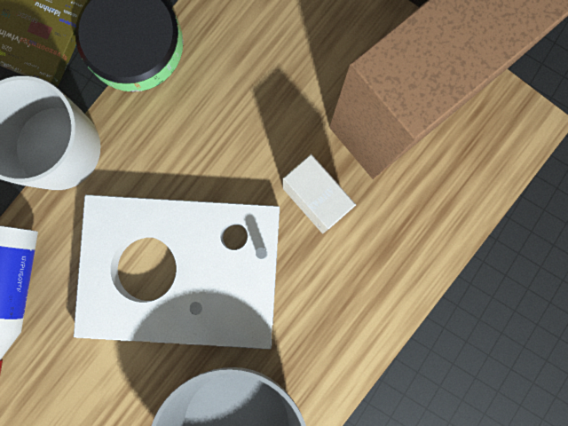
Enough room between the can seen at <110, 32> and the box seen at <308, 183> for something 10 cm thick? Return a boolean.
true
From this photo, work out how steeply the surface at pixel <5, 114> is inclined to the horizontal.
87°
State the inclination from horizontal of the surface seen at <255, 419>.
0°
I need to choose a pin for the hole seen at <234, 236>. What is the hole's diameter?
2 cm
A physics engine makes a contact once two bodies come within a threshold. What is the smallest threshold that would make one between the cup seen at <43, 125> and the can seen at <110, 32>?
3 cm
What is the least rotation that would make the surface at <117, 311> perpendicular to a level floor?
90°
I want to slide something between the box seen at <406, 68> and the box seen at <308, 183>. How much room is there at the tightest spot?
3 cm
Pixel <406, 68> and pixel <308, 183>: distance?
14 cm
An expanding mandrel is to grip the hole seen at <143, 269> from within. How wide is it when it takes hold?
5 cm
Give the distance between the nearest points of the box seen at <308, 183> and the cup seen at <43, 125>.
16 cm
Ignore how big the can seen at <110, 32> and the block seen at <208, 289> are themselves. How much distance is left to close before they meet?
9 cm
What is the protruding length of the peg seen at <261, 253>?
3 cm
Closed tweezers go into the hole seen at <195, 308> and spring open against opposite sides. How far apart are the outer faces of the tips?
1 cm
